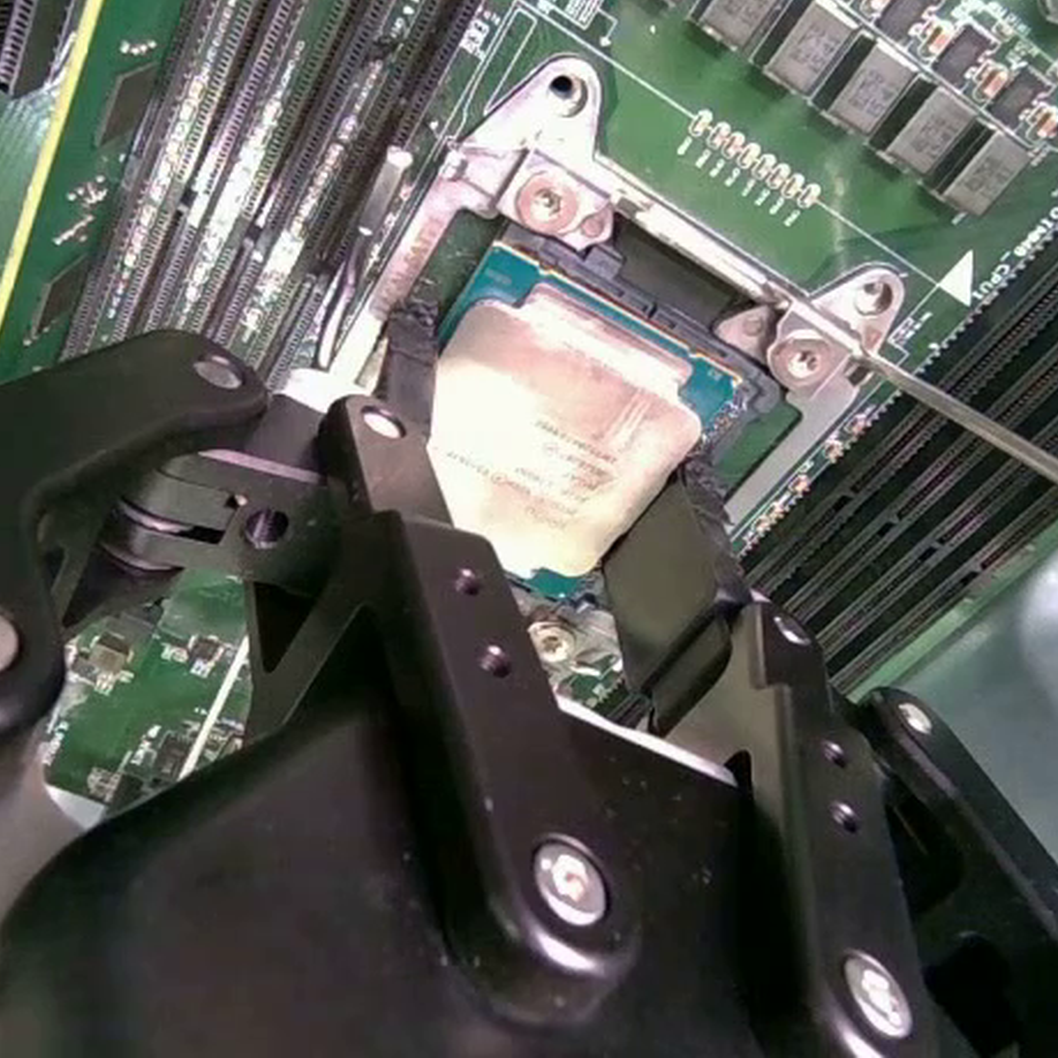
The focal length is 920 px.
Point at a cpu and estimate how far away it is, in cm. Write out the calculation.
Position in the image: (568, 413)
Edge pixels: (439, 352), (657, 494)
Apparent span = √((657 − 439)² + (494 − 352)²) = 260 px
Physical span ≈ 4.2 cm
Distance from the camera = focal length × physical span ÷ apparent span = 920 × 4.2 ÷ 260 = 14.9 cm
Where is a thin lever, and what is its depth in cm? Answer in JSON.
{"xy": [1022, 448], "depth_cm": 10.7}
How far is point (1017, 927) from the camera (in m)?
0.089
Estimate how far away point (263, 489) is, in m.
0.102
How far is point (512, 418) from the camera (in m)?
0.141
